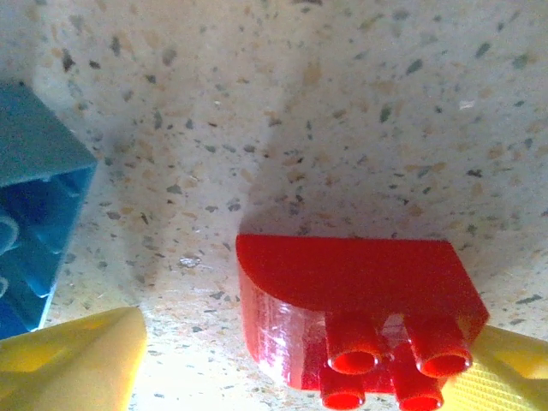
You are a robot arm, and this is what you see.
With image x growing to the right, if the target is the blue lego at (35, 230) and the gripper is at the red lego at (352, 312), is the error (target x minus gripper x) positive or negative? Negative
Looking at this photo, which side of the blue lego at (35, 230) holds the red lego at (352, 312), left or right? Right
